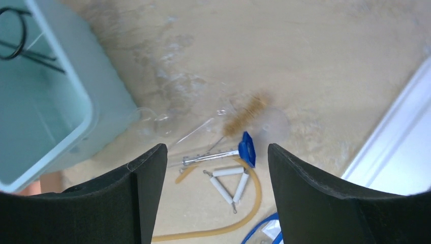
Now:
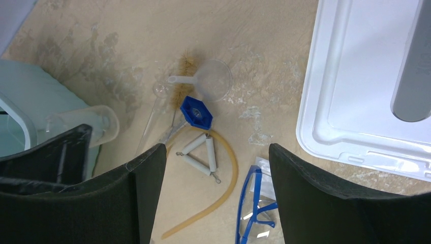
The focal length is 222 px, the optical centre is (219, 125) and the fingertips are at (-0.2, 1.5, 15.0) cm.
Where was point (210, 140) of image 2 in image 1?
[247, 176]
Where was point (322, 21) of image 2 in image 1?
[387, 125]
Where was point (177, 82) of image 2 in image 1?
[240, 114]
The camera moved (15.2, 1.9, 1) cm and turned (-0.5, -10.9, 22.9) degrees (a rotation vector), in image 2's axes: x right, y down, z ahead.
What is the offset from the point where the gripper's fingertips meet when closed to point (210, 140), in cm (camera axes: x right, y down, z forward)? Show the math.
Same point in image 1: (247, 176)
Lens distortion: small
Corrected for the turn = (247, 176) rotated by (0.5, 10.9, -22.9) degrees = (309, 152)
Shift in x = 309 - 210 = 99 px
Pixels from centre = 309 - 219 = 90 px
Depth = (focal length * move right - pixels from centre * move ahead) / shift = (222 * 15.2 - 90 * 1) / 99 = (3374.4 - 90) / 99 = 3284.4 / 99 = 33.2 cm
Right of the camera = (x - centre x) * depth / focal length = (210 - 219) * 33.2 / 222 = -1.3 cm
Down from the camera = (y - centre y) * depth / focal length = (140 - 125) * 33.2 / 222 = 2.2 cm
Offset = (right, down, depth) - fingertips = (-1.3, 2.2, 33.2) - (-0.2, 1.5, 15.0) = (-1.1, 0.7, 18.2) cm
Between the fingers? no
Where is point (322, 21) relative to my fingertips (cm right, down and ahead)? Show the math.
Same point in image 1: (387, 125)
Lens distortion: small
Corrected for the turn = (387, 125) rotated by (0.5, 10.9, -22.9) degrees = (447, 36)
Shift in x = 447 - 322 = 125 px
Pixels from centre = 447 - 219 = 228 px
Depth = (focal length * move right - pixels from centre * move ahead) / shift = (222 * 15.2 - 228 * 1) / 125 = (3374.4 - 228) / 125 = 3146.4 / 125 = 25.2 cm
Right of the camera: about 11.8 cm
Down from the camera: about -11.9 cm
Offset = (right, down, depth) - fingertips = (11.8, -11.9, 25.2) - (-0.2, 1.5, 15.0) = (12.0, -13.4, 10.2) cm
Between the fingers? no
